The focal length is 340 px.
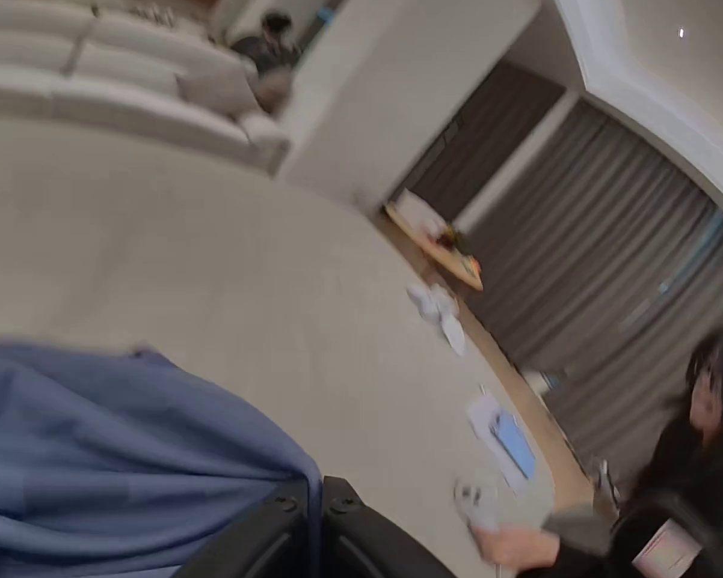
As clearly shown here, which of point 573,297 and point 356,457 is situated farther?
point 573,297

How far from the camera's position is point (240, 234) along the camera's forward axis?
601mm

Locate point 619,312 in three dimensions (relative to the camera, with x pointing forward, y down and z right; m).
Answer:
(2.306, 0.115, 2.122)

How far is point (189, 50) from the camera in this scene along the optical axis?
5.273 ft

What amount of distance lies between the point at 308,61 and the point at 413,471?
2.21 meters

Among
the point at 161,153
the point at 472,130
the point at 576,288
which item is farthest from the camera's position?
the point at 472,130

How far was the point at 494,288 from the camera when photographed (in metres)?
3.06

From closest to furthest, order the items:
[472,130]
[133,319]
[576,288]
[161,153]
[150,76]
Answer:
[133,319], [161,153], [150,76], [576,288], [472,130]

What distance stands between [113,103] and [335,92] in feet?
3.63

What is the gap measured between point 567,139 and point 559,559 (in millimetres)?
3355

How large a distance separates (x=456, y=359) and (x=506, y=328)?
7.988 ft

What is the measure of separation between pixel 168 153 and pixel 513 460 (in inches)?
41.24

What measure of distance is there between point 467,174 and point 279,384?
3.47 meters

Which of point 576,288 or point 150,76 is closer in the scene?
point 150,76

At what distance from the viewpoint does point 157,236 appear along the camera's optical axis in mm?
449

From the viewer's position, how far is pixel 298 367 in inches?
16.92

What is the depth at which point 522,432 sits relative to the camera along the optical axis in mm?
704

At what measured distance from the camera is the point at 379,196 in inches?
92.63

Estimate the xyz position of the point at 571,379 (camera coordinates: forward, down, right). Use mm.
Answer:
(2501, 697, 1797)

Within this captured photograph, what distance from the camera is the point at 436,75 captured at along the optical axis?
5.933 feet

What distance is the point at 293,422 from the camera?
356mm

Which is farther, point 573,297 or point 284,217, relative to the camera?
point 573,297

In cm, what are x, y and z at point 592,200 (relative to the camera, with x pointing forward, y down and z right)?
(251.1, -82.0, 200.5)
